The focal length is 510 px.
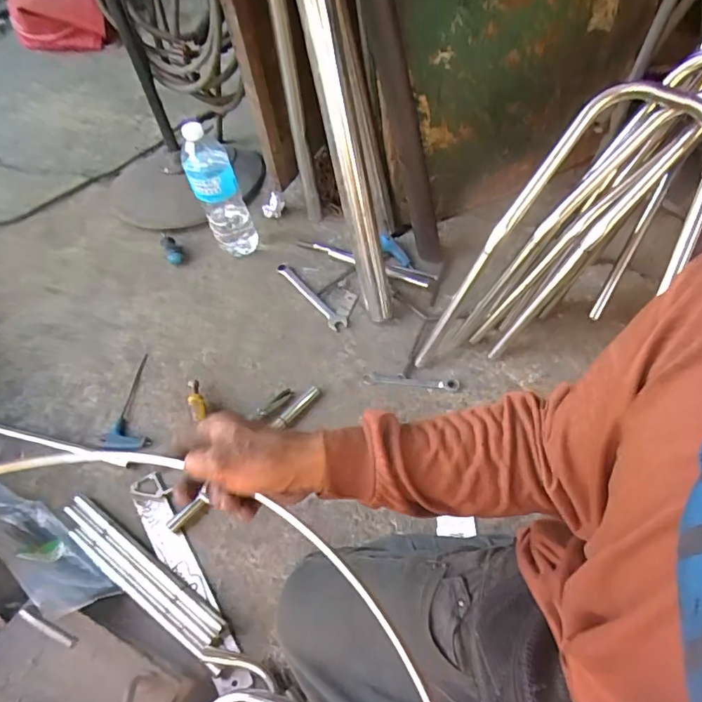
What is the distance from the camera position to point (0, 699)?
0.613 m

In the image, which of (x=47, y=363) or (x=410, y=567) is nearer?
(x=410, y=567)

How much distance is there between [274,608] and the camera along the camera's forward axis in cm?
69.7

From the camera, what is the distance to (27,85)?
1.559 meters

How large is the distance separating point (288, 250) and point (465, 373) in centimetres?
44.8

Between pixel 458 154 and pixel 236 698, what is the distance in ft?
3.226

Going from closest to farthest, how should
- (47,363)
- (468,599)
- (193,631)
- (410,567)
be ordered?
(468,599) < (410,567) < (193,631) < (47,363)

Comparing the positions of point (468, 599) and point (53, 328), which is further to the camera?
point (53, 328)

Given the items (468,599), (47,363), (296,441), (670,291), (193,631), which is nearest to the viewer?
(670,291)

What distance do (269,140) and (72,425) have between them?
0.613 meters

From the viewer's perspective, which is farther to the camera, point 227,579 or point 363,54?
point 363,54

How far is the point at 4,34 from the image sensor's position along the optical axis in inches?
66.16

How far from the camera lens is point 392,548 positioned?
2.000 ft

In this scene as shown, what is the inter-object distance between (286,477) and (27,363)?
821 mm

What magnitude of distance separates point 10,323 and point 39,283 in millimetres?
102

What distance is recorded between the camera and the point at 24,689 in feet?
2.010

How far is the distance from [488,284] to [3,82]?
4.893 feet

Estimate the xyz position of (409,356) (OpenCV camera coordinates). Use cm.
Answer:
(10.7, 1.3, 90.7)

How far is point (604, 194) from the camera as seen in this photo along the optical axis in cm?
73.8

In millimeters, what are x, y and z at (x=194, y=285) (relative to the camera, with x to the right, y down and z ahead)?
(-299, -123, 1049)

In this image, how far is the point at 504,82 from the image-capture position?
39.00 inches

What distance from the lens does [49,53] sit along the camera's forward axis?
5.341ft

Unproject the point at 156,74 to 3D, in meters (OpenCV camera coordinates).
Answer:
(-0.367, -0.526, 1.085)
